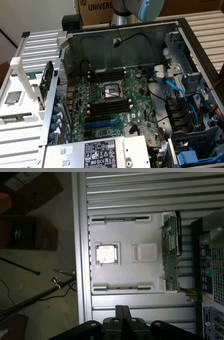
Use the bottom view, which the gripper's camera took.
the green card at 170,249 vs pixel 105,266 closest ... the green card at 170,249
how much farther pixel 16,278 is than the silver chip at 106,254 ... 937mm
the white tray at 140,273 z distance from camera ... 339mm
true distance the silver chip at 106,254 to the green card at 170,249 ... 143mm
deeper object, pixel 75,232 vs pixel 24,280 ... pixel 24,280
est. distance pixel 154,189 to the ram at 122,288 ... 263mm
